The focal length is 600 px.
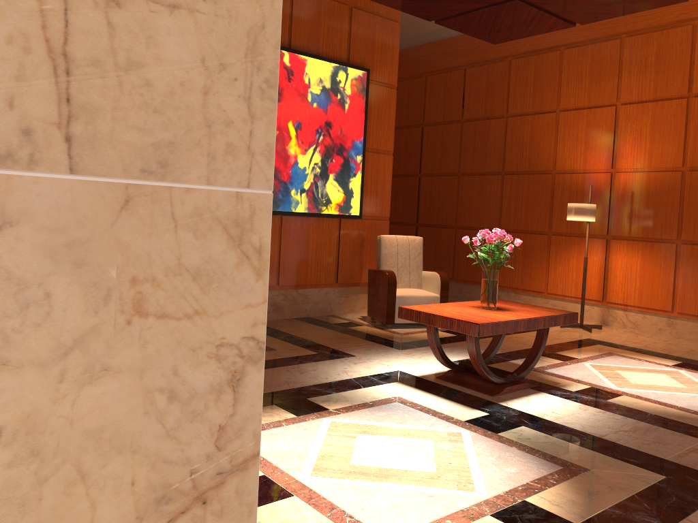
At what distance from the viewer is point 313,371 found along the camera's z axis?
14.6ft

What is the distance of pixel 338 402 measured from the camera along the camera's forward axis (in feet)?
12.3

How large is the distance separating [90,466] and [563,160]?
7.80m

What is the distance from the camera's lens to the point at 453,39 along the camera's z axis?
30.4 ft

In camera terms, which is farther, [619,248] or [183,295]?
[619,248]

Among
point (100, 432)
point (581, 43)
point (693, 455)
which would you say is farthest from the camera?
point (581, 43)

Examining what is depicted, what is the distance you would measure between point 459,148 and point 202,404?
8.66m

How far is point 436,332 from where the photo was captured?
4.26m

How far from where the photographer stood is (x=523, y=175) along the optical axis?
27.0ft

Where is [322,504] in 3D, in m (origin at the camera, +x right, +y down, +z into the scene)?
(-0.11, 1.07, 2.43)

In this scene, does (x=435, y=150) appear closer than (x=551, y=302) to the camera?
No

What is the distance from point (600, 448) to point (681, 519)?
75 centimetres

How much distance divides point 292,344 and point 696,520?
11.4 feet

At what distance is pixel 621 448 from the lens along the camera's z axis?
323 cm

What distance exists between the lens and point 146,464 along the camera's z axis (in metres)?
0.74

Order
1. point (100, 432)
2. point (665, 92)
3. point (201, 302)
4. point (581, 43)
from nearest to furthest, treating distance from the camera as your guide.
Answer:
point (100, 432) → point (201, 302) → point (665, 92) → point (581, 43)

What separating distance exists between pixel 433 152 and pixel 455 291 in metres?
2.21

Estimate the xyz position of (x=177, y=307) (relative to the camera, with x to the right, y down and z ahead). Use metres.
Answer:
(-0.21, 0.09, 0.76)

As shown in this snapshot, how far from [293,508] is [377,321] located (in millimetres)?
4406

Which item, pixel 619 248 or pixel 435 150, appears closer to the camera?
pixel 619 248

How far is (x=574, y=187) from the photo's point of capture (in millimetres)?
7634

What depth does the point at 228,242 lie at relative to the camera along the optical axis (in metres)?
0.80

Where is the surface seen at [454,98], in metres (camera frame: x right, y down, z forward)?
(1.60, -2.12, 9.19)
